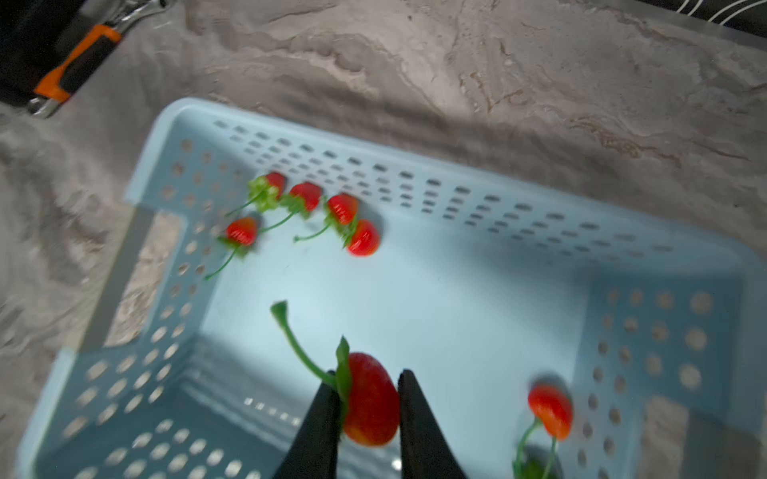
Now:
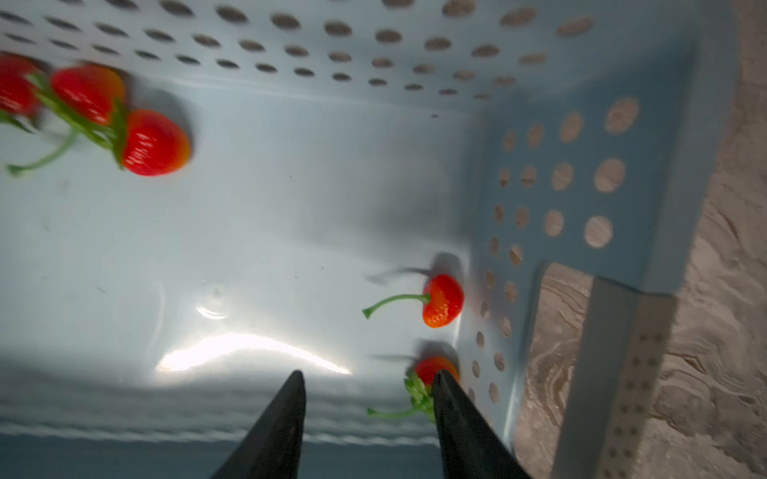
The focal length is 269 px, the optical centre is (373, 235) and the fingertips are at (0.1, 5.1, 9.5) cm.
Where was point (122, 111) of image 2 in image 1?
[356, 219]
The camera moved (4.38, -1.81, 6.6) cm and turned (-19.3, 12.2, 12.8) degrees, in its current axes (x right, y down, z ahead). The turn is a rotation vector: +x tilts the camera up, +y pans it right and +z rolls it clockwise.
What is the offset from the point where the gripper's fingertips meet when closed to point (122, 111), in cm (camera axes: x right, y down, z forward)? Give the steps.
In image 1: (356, 219)
Lens distortion: small
Corrected for the turn = (356, 219) rotated by (19.3, -12.2, -12.8) degrees = (278, 132)
Disparity in x = 278 - 122 = 156 px
Pixels from centre = 278 - 373 = -95 px
Depth = (focal length × move right - pixels from centre × move ahead) / disparity = (269 × 4.38 - (-95) × 6.6) / 156 = (1178.22 - (-627)) / 156 = 1805.22 / 156 = 11.6 cm
Right of the camera ≈ -10.9 cm
Down from the camera ≈ -5.0 cm
Offset = (right, down, depth) - fingertips = (-10.9, -5.0, 11.6) - (0.1, 5.1, 9.5) = (-11.0, -10.1, 2.1) cm
Is that point where the fingertips would close? no
